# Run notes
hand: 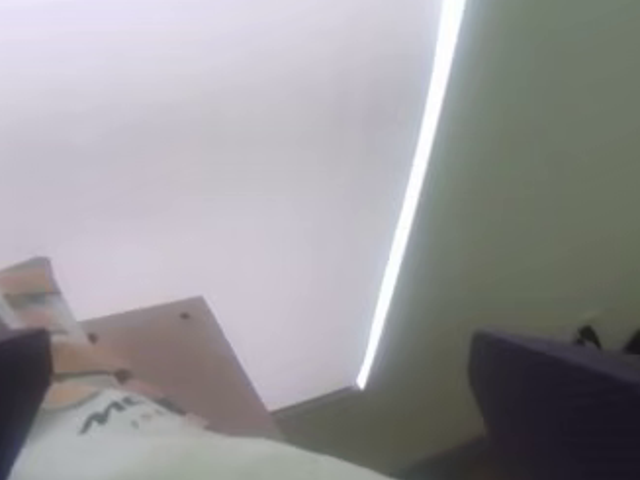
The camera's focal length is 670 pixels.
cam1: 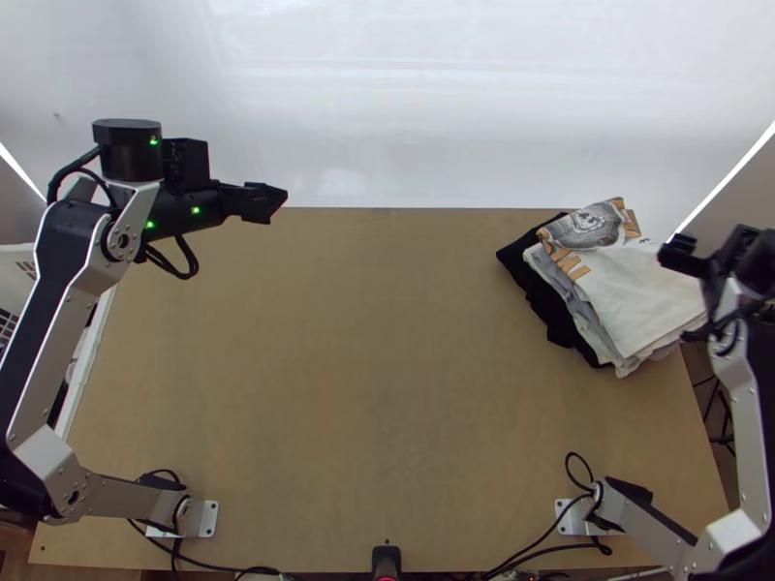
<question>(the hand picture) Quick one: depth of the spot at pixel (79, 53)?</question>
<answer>The spot at pixel (79, 53) sits about 49.9 centimeters away.</answer>
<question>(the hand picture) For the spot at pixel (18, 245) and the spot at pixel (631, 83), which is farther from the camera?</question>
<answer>The spot at pixel (631, 83) is the farther one.</answer>
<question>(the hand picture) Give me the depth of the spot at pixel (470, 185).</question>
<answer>About 82.4 centimeters from the camera.</answer>
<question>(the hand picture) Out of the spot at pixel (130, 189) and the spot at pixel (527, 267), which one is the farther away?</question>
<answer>The spot at pixel (527, 267), I'd say.</answer>
